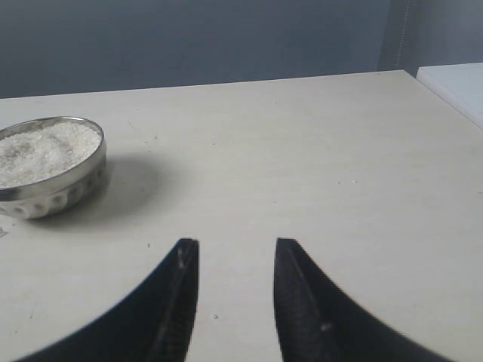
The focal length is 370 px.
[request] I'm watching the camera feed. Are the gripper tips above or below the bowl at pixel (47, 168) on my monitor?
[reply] below
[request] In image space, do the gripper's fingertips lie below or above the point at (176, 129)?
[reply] below
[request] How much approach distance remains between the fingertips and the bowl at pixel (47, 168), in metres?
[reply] 0.249
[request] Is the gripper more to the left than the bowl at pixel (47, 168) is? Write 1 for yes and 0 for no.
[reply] 0
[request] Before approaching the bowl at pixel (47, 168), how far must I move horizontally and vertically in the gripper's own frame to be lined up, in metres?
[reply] 0.188 to the left; 0.061 down
